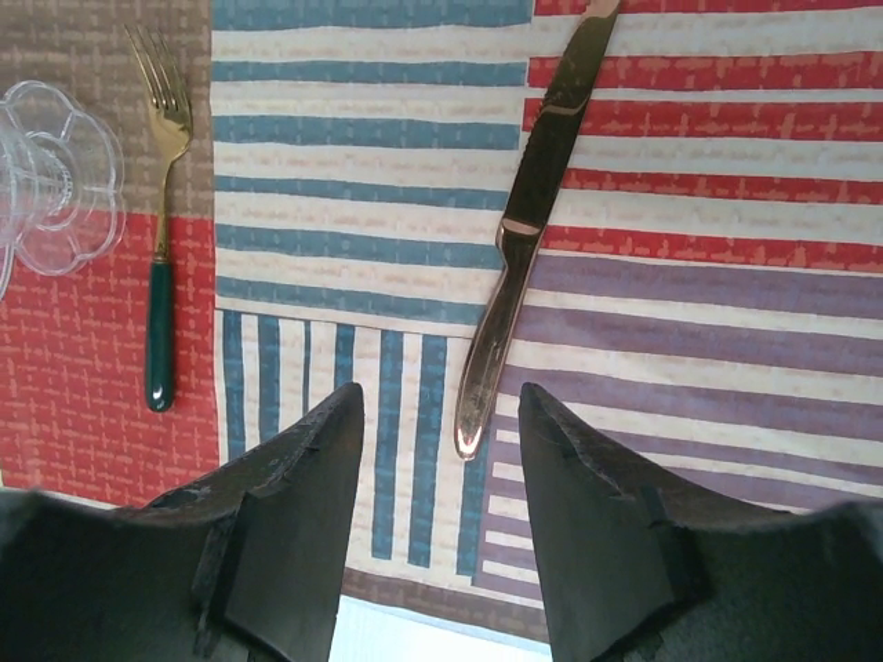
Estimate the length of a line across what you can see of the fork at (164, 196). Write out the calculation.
Real size ≈ 15.4 cm
Opposite edges: (156, 33), (173, 343)
Size in pixels = √((173 - 156)² + (343 - 33)²) = 310 px
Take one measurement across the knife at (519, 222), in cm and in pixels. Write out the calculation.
Real size ≈ 1.8 cm
Opposite edges: (503, 217), (542, 230)
Size in pixels = √((542 - 503)² + (230 - 217)²) = 41 px
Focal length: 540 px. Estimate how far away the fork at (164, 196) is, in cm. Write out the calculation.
Depth = focal length × real size / size in pixels = 540 × 15.4 / 310 = 26.8 cm
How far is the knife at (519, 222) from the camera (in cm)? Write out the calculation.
Depth = focal length × real size / size in pixels = 540 × 1.8 / 41 = 23.7 cm
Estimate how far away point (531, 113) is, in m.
0.225
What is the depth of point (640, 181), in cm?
22.1
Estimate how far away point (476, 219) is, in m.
0.240
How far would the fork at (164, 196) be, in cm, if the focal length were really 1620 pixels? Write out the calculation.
Depth = focal length × real size / size in pixels = 1620 × 15.4 / 310 = 80.5 cm
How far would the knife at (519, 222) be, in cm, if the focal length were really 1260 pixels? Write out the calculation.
Depth = focal length × real size / size in pixels = 1260 × 1.8 / 41 = 55.3 cm
